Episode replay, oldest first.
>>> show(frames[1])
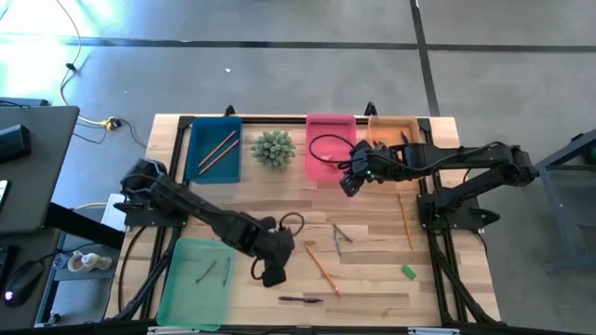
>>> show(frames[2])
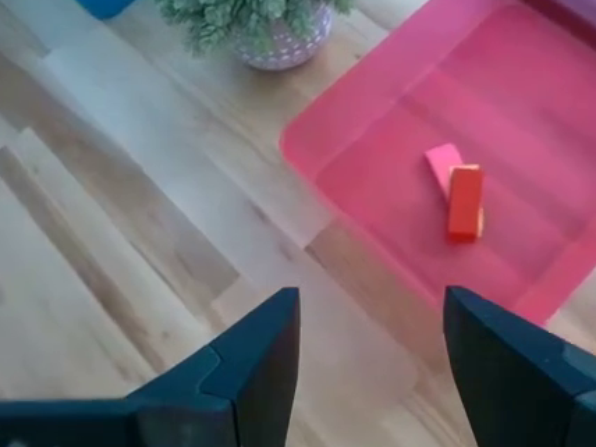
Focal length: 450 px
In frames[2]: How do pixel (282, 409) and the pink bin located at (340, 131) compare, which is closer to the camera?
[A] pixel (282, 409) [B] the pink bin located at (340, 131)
A
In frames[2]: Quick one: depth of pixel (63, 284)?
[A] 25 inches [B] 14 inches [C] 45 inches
B
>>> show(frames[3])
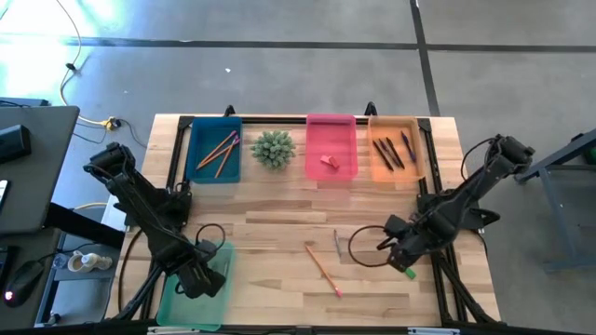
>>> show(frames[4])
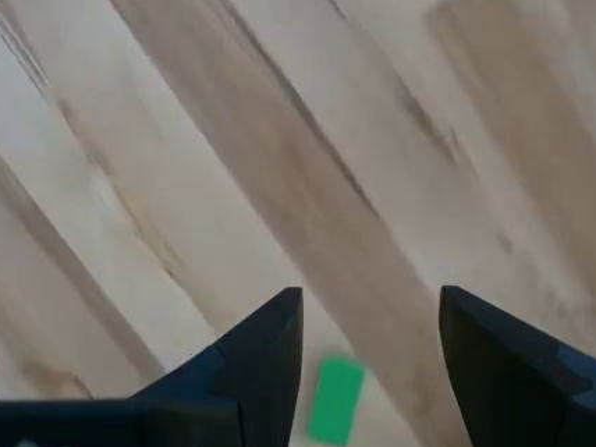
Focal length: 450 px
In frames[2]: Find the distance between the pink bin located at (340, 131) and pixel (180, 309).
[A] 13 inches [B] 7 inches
B
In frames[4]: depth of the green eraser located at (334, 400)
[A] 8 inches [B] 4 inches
A
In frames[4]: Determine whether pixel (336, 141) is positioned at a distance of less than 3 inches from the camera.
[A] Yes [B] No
B
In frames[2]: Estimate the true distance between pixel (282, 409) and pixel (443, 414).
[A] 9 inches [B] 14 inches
A
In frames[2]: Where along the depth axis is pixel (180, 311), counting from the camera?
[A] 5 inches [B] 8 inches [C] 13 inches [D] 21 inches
C
